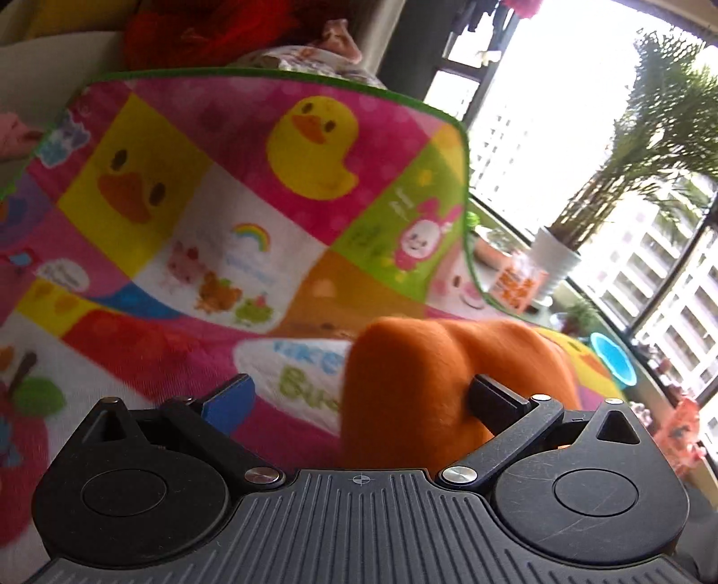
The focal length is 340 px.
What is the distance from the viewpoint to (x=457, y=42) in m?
2.333

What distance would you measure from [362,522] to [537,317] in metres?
1.935

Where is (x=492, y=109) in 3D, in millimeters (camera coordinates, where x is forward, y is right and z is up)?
(2282, 1078, 1520)

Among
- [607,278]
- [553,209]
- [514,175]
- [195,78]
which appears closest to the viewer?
[195,78]

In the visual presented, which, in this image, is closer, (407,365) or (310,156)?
(407,365)

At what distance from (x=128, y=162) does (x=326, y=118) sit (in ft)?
0.917

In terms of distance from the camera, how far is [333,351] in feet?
0.841

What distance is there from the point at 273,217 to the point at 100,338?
25.9 cm

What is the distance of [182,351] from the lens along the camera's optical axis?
0.198 metres

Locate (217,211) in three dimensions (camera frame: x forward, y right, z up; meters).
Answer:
(0.374, -0.173, 0.104)

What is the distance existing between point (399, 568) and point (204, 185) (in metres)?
0.421

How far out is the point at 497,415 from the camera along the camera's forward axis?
0.109 m

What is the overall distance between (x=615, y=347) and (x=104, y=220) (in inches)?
84.00

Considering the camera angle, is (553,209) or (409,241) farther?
(553,209)

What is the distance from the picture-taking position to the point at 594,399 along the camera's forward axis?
339 millimetres

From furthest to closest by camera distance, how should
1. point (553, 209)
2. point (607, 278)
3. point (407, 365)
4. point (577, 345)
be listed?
point (553, 209) > point (607, 278) > point (577, 345) > point (407, 365)

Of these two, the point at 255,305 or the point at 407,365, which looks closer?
the point at 407,365

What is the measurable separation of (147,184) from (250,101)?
177 mm

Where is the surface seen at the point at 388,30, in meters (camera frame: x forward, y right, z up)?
(0.641, 0.073, 0.662)

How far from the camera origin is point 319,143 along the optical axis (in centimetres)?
36.5

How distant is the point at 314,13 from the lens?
59.7cm

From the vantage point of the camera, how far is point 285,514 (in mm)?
49

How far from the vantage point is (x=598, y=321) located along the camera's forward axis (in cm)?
160.6
